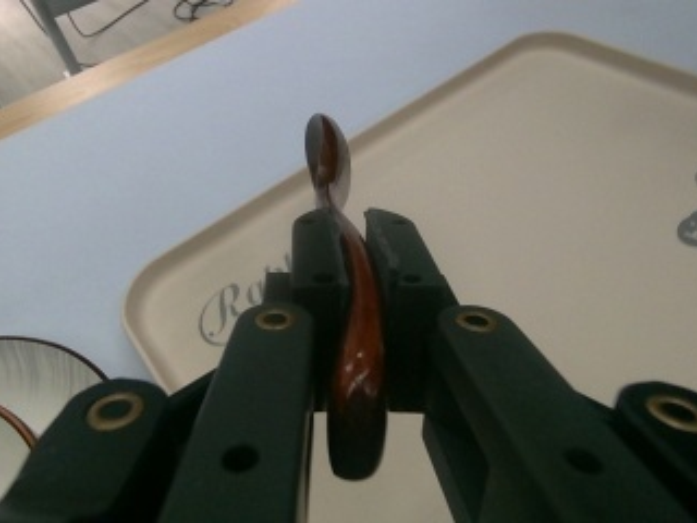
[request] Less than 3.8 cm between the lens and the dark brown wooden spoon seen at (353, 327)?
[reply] nope
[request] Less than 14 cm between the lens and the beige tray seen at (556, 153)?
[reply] nope
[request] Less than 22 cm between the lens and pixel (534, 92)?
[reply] nope
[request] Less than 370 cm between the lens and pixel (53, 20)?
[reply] yep
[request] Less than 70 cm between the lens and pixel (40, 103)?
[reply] yep
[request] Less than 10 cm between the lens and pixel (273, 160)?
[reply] nope
